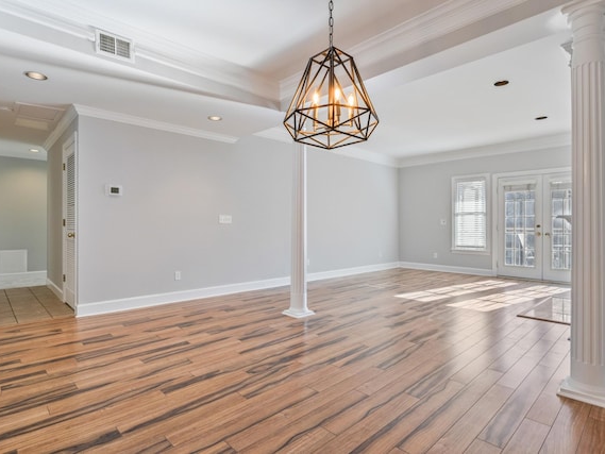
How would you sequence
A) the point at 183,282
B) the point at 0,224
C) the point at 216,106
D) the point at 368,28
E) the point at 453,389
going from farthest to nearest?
1. the point at 0,224
2. the point at 183,282
3. the point at 216,106
4. the point at 368,28
5. the point at 453,389

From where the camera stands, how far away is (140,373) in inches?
104

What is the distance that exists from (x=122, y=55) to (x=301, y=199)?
2.43 meters

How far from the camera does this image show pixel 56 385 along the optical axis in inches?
95.2

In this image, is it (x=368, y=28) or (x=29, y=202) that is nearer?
(x=368, y=28)

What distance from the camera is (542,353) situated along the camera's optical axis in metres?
3.14

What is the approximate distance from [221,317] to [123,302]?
4.72ft

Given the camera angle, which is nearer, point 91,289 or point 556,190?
point 91,289

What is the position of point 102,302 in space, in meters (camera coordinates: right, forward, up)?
(-2.60, 4.39, -0.98)

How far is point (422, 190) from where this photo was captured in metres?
8.88

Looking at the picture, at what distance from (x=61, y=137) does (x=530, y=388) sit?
6444 mm

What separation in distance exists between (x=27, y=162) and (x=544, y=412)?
924 cm

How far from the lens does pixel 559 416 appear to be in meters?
2.13

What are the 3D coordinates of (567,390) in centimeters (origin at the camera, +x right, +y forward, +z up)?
(177, 236, -110)

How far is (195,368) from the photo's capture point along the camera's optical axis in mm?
2745

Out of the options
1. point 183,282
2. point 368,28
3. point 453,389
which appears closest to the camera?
point 453,389

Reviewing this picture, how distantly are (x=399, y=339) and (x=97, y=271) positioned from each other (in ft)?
12.4

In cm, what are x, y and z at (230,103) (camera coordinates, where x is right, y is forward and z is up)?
(-85, 403, 145)

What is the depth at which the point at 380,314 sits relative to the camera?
447 centimetres

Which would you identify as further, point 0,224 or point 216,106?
point 0,224

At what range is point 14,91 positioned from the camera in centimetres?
363

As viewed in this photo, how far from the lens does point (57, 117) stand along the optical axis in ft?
15.2

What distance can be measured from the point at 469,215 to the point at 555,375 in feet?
19.5
